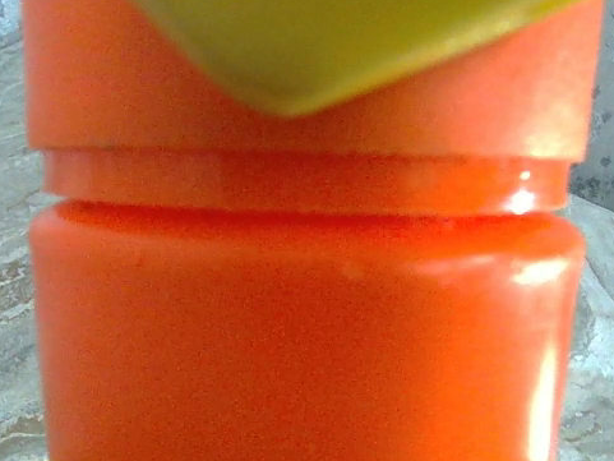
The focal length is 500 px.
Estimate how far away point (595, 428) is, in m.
0.36
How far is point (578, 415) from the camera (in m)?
0.36
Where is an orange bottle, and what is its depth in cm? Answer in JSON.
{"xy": [307, 317], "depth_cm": 4.3}
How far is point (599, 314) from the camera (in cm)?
43.3
